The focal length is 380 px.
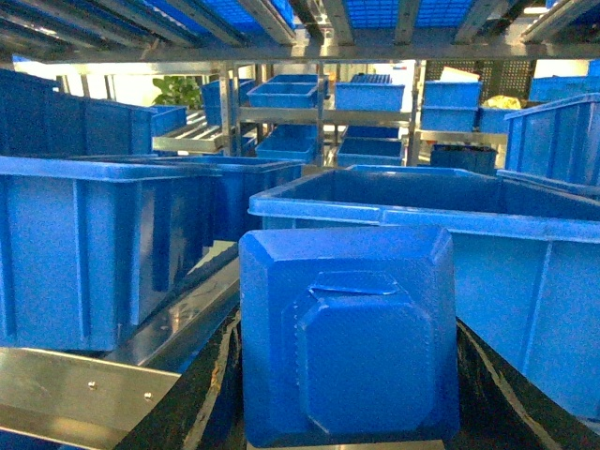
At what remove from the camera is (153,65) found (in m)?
1.128

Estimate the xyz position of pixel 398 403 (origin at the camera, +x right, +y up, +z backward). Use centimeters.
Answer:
(1.7, -3.2, -7.1)

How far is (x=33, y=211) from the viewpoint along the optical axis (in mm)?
322

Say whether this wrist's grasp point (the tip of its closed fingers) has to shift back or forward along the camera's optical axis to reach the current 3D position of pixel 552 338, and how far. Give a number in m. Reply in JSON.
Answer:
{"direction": "forward", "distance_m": 0.207}

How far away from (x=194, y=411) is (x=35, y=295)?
0.357 meters

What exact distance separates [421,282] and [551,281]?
28.1 centimetres

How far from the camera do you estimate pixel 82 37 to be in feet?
3.601

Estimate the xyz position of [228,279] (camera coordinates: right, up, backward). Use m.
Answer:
(-0.120, -0.070, -0.571)

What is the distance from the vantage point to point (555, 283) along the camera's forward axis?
29.6 centimetres

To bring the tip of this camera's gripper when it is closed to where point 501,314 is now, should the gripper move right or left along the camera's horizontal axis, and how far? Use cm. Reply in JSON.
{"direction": "right", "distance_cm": 14.7}

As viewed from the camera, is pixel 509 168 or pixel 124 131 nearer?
pixel 509 168

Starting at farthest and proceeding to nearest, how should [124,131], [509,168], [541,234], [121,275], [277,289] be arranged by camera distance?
[124,131], [509,168], [121,275], [541,234], [277,289]

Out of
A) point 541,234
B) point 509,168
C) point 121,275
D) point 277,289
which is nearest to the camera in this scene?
point 277,289

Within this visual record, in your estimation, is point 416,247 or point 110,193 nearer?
point 416,247

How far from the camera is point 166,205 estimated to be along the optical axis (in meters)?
0.421

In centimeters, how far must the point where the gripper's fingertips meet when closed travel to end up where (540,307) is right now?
26.6

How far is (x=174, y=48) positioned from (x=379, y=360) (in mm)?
1282

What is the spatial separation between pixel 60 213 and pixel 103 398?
0.168m

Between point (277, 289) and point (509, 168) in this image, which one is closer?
point (277, 289)

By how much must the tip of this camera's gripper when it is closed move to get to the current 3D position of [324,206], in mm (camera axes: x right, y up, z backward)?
(5, 45, -220)

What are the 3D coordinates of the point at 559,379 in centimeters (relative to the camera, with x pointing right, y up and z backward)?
(20.7, -12.1, -31.4)

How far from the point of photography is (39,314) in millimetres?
342

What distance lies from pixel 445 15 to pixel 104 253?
883 mm

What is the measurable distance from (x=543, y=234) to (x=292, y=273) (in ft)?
0.877

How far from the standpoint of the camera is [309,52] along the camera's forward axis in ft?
3.516

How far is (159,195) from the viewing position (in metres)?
0.404

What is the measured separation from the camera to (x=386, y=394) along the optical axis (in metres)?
0.070
